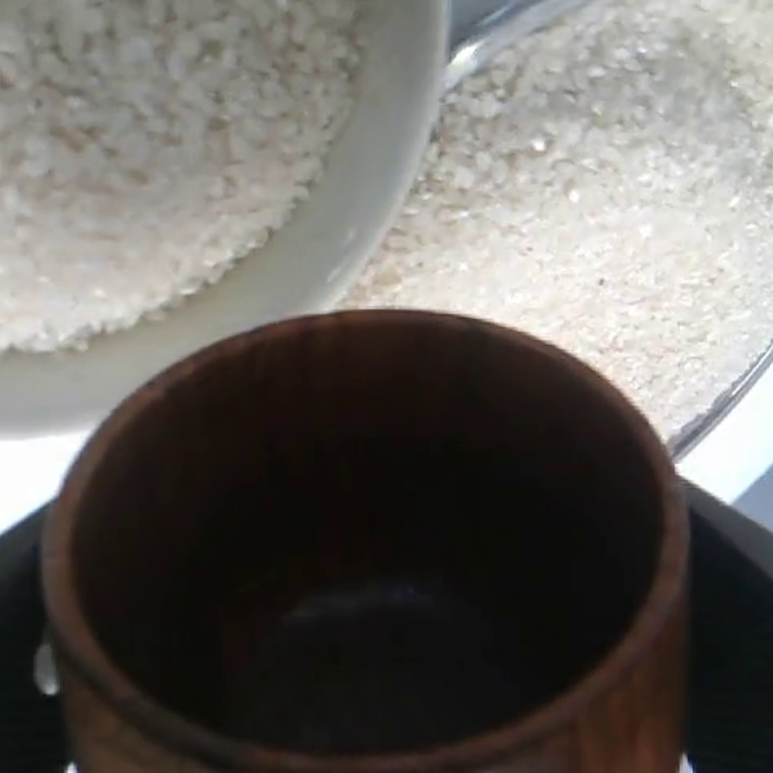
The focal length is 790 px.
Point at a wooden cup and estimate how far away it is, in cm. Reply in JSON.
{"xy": [366, 532], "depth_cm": 13.0}
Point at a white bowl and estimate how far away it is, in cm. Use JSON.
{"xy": [390, 176], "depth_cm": 15.4}
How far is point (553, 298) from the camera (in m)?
0.226
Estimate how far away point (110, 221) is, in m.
0.144
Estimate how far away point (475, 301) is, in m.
0.213
